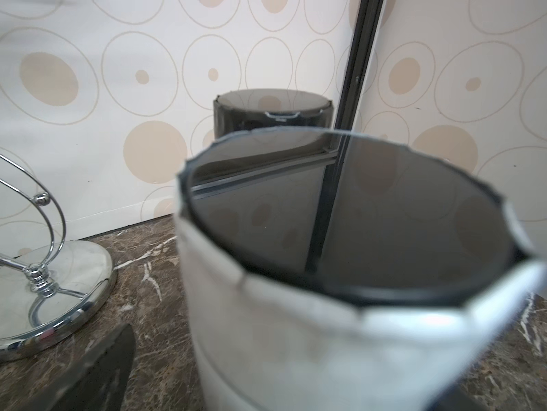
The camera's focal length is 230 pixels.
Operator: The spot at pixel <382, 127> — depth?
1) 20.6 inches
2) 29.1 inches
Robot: 1)
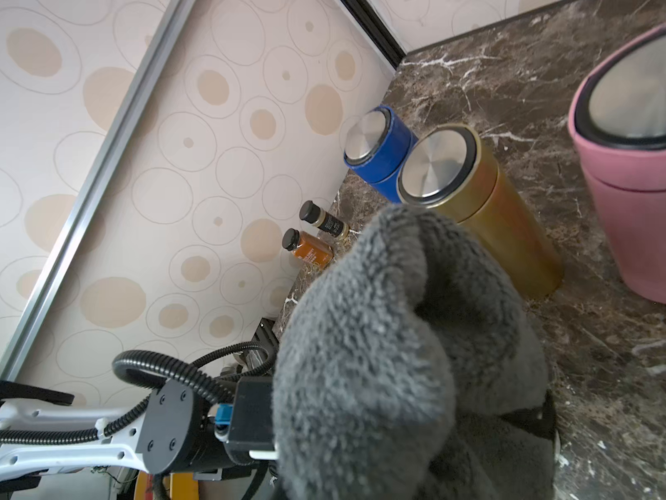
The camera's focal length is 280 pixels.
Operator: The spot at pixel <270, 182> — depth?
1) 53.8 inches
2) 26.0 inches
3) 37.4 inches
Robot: 2)
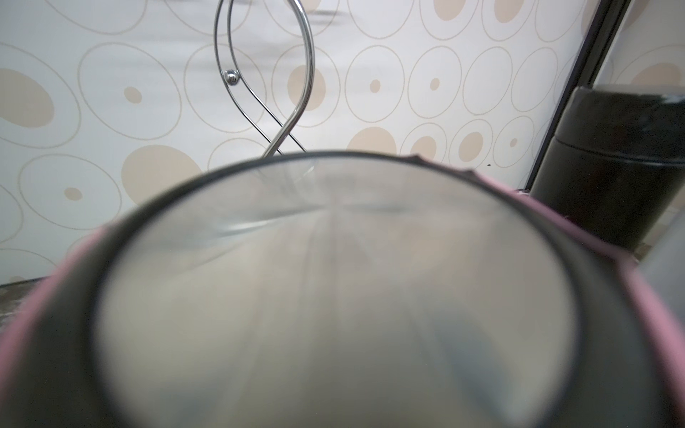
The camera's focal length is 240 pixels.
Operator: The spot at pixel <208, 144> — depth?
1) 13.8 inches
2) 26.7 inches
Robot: 1)
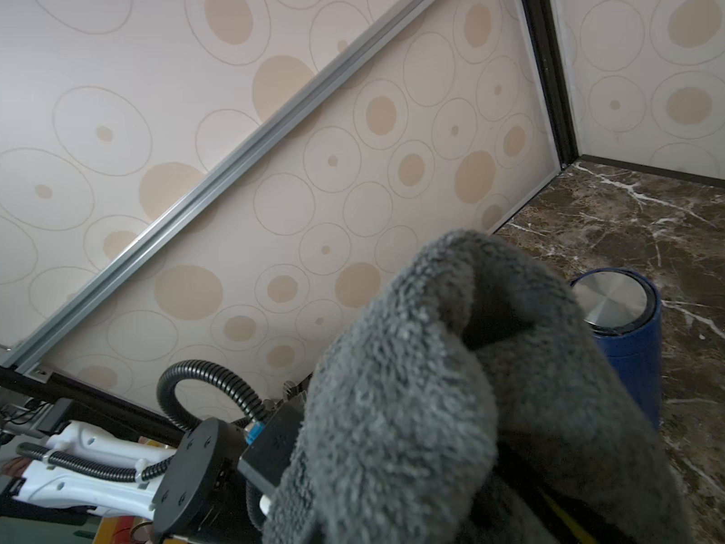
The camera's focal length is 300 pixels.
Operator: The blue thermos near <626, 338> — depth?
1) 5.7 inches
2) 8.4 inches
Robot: 2)
